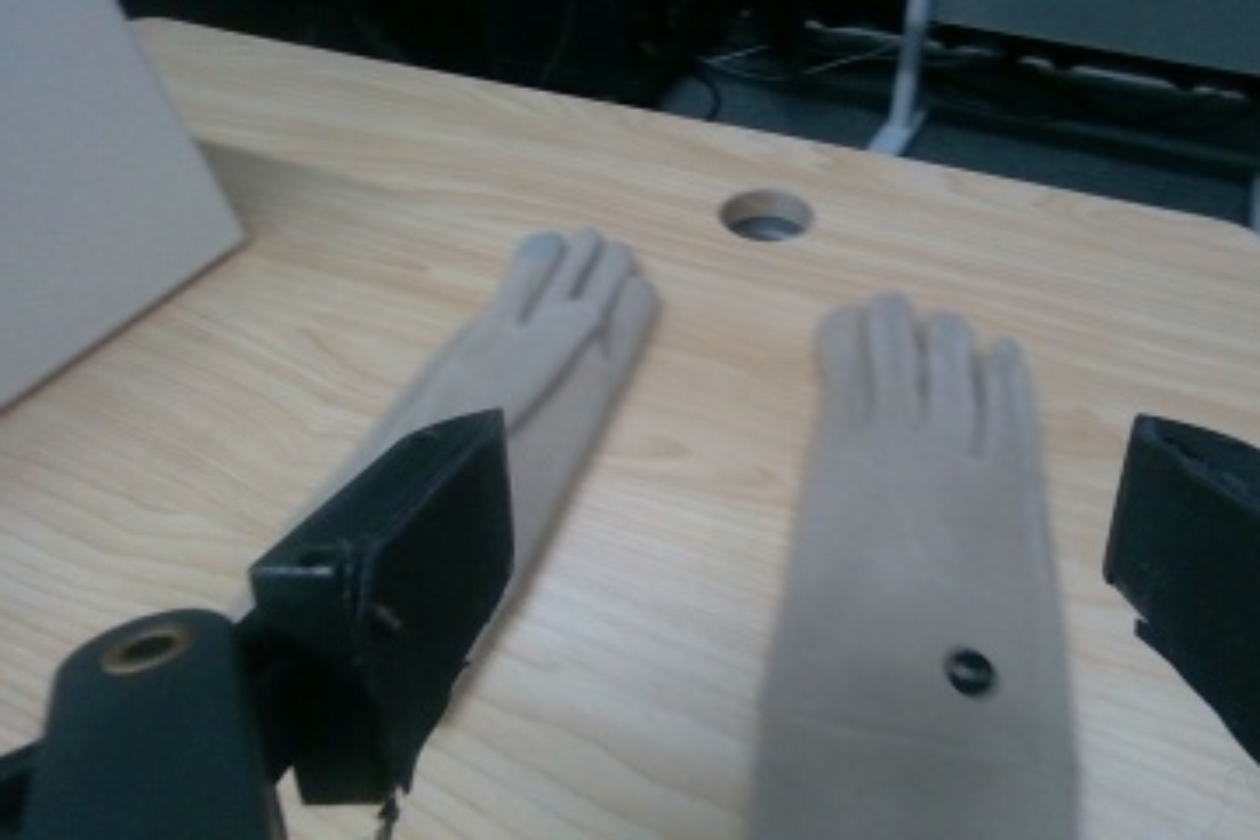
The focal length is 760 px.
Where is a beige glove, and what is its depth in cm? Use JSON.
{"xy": [901, 754], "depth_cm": 20.7}
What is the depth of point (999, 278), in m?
0.368
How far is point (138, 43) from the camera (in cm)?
31.2
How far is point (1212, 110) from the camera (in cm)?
176.7
